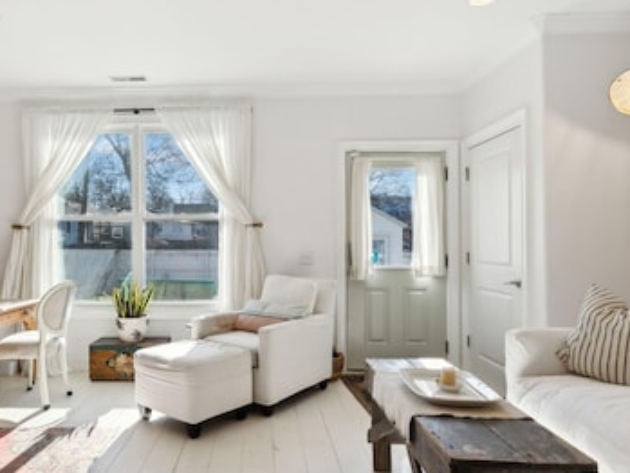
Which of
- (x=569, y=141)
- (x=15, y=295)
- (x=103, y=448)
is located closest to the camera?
(x=103, y=448)

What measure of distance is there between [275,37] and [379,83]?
4.52ft

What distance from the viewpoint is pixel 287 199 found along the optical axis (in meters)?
4.38

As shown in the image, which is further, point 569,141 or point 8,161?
point 8,161

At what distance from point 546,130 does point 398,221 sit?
58.1 inches

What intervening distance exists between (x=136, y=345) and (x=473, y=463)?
3.07 metres

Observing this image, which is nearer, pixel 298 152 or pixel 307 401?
pixel 307 401

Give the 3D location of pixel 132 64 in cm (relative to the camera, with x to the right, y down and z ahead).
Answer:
(-139, -130, 361)

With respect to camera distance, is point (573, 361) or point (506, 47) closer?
point (573, 361)

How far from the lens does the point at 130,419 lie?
3.02m

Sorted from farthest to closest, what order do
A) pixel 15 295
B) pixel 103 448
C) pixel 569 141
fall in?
pixel 15 295, pixel 569 141, pixel 103 448

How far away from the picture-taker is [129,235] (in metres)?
4.33

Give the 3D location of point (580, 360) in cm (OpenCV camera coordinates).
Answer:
(122, 59, 257)

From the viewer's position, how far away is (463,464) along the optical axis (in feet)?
4.84

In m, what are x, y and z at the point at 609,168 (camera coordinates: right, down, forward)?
(1.75, -0.41, 3.37)

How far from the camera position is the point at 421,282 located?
4.55 metres

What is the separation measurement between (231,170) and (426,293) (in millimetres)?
2019

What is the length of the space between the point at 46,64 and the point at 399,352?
3759 mm

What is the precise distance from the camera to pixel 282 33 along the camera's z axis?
3.25 meters

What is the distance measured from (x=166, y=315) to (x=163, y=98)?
75.4 inches

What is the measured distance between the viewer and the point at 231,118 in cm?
429

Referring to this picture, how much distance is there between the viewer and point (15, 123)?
413 centimetres

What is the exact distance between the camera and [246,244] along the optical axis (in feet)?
14.0
